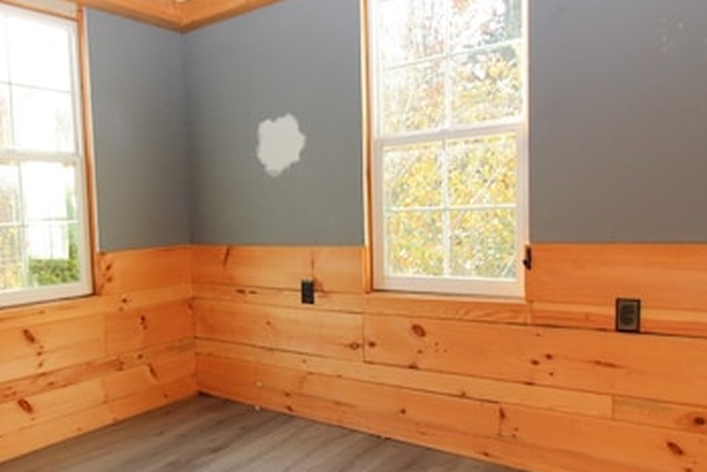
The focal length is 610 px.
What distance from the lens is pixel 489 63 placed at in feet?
9.12

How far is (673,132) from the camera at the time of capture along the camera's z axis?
237 centimetres

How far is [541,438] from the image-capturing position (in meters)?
2.60

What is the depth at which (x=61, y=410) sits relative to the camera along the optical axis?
9.32 ft

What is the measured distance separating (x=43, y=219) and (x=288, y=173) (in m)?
1.29

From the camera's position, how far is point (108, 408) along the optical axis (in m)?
3.09

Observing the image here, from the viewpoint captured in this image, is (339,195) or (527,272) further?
(339,195)

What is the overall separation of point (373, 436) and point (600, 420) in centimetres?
103

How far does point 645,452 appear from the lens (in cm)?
241

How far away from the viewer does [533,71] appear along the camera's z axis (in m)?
2.60

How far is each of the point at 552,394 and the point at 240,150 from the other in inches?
80.1

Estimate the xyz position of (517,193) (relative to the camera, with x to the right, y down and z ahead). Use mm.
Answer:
(668, -170, 2712)

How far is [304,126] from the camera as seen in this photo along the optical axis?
3205mm

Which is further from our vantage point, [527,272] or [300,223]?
[300,223]

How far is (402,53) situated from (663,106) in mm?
1148

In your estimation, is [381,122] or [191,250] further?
[191,250]

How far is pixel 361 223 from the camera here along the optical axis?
10.0ft

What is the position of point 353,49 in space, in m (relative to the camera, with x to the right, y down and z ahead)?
(-0.02, -0.90, 3.05)

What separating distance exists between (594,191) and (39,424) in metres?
2.68

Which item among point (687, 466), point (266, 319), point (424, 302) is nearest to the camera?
point (687, 466)

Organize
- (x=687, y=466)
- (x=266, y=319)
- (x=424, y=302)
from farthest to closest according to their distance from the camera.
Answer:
1. (x=266, y=319)
2. (x=424, y=302)
3. (x=687, y=466)

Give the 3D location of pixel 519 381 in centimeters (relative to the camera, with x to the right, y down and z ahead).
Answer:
(68, 62, 265)

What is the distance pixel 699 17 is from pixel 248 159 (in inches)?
82.3
